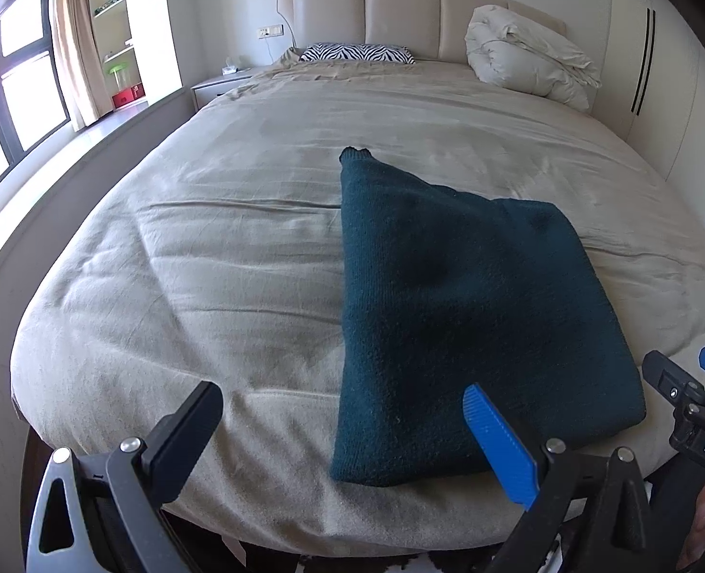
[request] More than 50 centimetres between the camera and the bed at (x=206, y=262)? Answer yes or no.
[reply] No.
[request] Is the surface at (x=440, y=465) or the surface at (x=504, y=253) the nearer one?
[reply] The surface at (x=440, y=465).
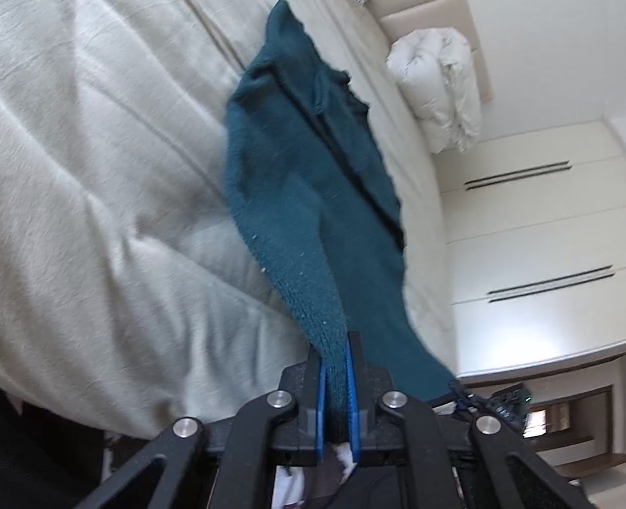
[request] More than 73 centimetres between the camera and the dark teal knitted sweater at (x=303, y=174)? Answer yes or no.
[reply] No.
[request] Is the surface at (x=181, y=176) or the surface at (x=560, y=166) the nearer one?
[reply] The surface at (x=181, y=176).
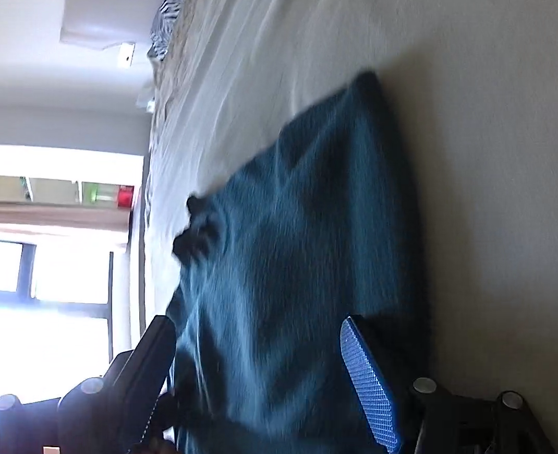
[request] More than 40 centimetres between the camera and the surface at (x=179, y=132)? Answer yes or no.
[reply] Yes.
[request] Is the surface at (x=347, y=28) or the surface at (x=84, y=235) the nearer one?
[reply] The surface at (x=347, y=28).
